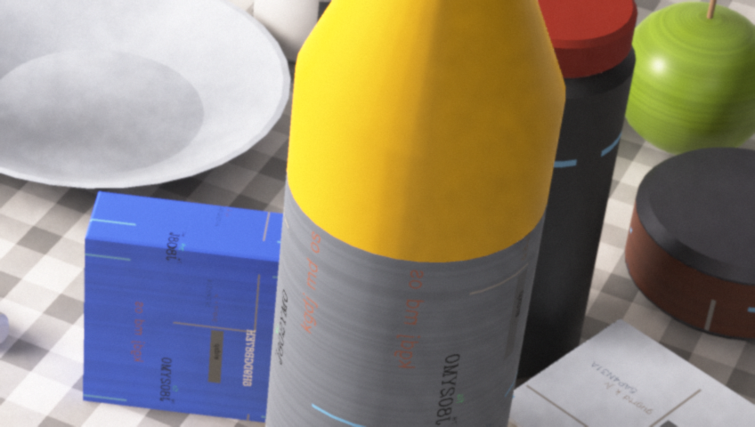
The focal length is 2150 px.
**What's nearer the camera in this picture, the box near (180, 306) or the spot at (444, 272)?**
The spot at (444, 272)

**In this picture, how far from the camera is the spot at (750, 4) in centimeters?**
100.9cm

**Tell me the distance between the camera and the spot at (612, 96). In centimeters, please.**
70.9cm

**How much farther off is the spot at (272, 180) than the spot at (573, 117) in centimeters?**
16.0cm

